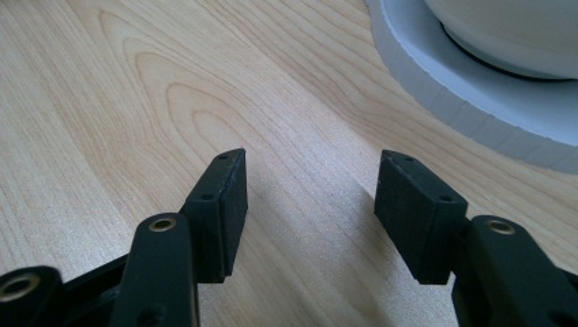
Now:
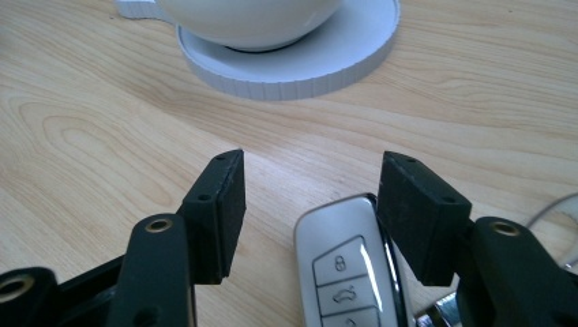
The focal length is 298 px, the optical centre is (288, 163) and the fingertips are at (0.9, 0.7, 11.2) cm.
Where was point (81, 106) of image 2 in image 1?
[222, 80]
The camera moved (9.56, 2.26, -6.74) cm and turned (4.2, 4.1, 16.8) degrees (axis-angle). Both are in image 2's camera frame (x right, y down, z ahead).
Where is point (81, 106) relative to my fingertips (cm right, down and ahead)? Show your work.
Same point in image 1: (222, 80)
Lens distortion: small
Without the rotation = (222, 80) rotated by (-4.2, -4.1, -16.8) degrees = (182, 127)
Parallax in x = 182 − 81 = 101 px
Pixels from centre = 182 − 288 = -106 px
Depth = (focal length × move right − pixels from centre × move ahead) / parallax = (298 × 9.56 − (-106) × (-6.74)) / 101 = (2848.88 − 714.44) / 101 = 2134.44 / 101 = 21.1 cm
Right of the camera ≈ -14.8 cm
Down from the camera ≈ -4.1 cm
Offset = (right, down, depth) − fingertips = (-14.8, -4.1, 21.1) − (0.9, 0.7, 11.2) = (-15.7, -4.8, 9.9) cm
Between the fingers? no
